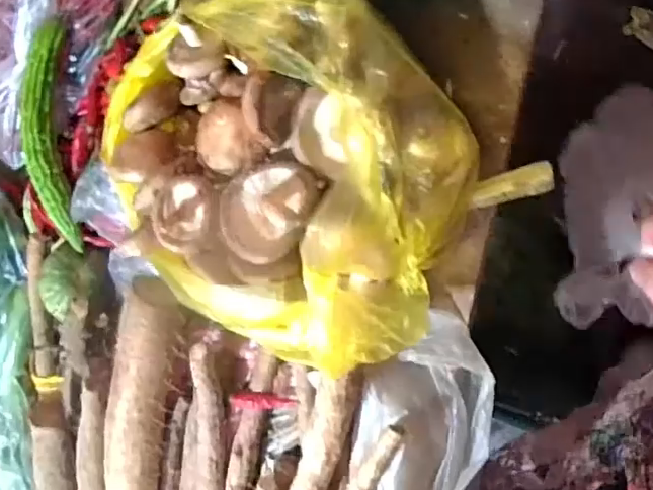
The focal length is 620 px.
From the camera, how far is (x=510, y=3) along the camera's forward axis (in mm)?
410

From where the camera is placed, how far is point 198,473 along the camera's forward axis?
0.558 metres

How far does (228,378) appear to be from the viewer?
54.4cm

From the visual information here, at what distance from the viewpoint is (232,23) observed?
1.340 feet

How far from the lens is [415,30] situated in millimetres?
446
